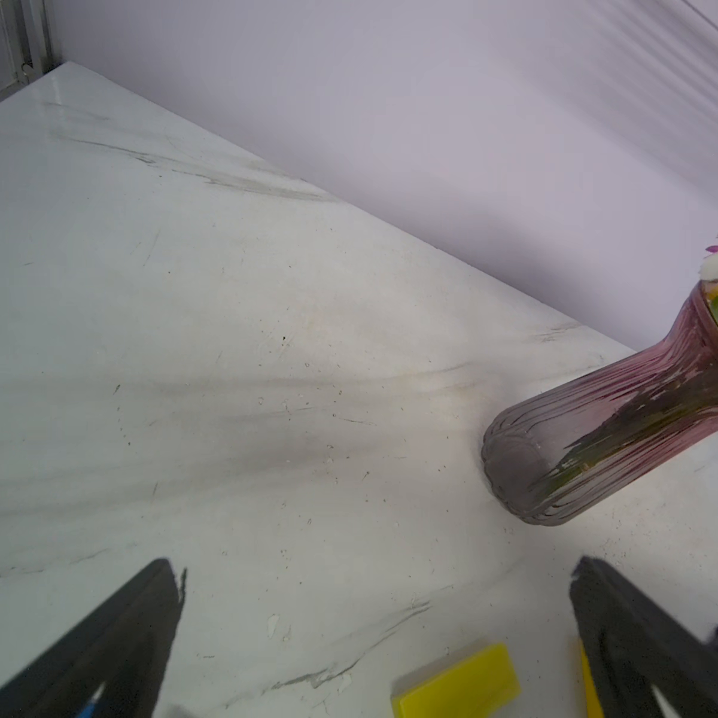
The straight-line distance between the gripper tips and the yellow block at (469, 691) is 0.254 m.
